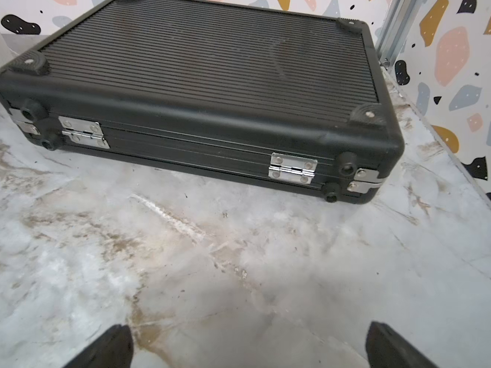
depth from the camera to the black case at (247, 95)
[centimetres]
It's 17.9 centimetres away.
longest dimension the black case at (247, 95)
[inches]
Somewhere around 10.9 inches.
